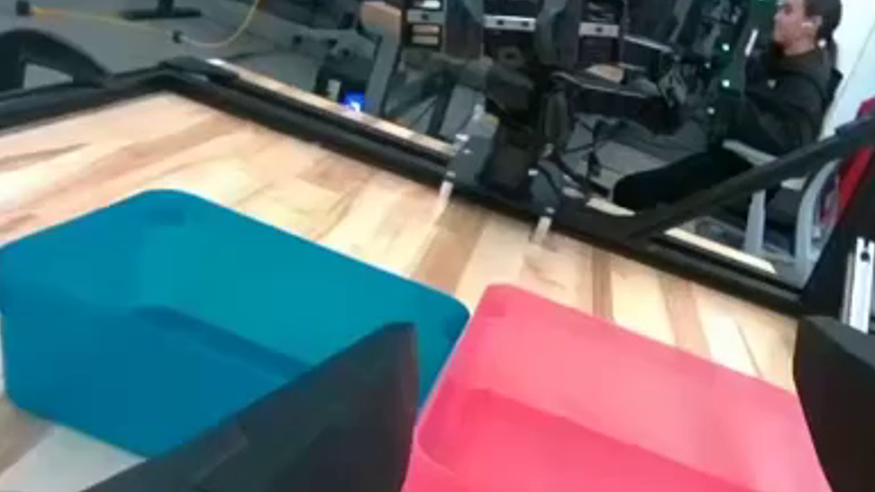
Input: What's the remaining forward stroke to the blue plastic bin at (172, 306) (inches)? Number only.
Output: 11.1
Input: Left or right: which way must the jaws travel to line up with the blue plastic bin at (172, 306)?
Output: left
